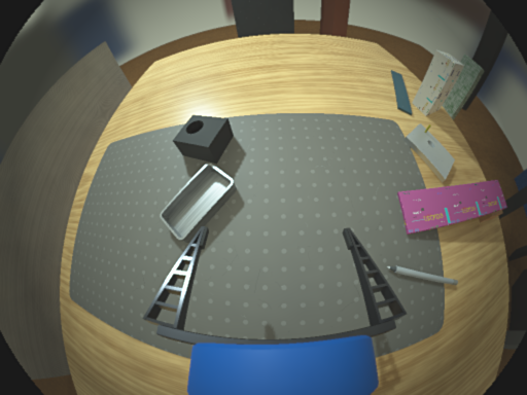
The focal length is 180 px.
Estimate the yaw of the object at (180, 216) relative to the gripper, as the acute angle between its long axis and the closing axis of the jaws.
about 52°
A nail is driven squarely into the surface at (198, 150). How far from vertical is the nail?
about 89°
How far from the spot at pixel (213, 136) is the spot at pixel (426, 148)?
about 317mm
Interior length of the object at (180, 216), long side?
about 83mm
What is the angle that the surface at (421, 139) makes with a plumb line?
about 90°
